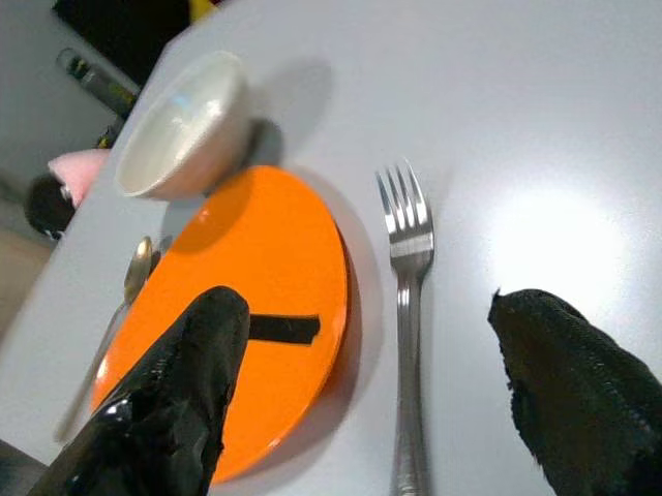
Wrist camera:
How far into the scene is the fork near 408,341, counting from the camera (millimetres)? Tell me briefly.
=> Seen from the camera, the fork near 408,341 lies at a depth of 190 millimetres.
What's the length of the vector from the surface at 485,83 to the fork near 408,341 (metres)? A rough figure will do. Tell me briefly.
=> As the crow flies, the surface at 485,83 to the fork near 408,341 is 0.15 metres.
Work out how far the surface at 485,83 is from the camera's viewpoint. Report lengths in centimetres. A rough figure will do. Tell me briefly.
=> In camera coordinates, the surface at 485,83 has a depth of 23 centimetres.
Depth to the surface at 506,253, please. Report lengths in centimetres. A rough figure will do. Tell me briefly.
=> The estimated depth of the surface at 506,253 from the camera is 19 centimetres.
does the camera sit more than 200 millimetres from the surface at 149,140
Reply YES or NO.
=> YES
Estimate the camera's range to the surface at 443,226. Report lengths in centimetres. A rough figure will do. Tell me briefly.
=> In camera coordinates, the surface at 443,226 has a depth of 21 centimetres.
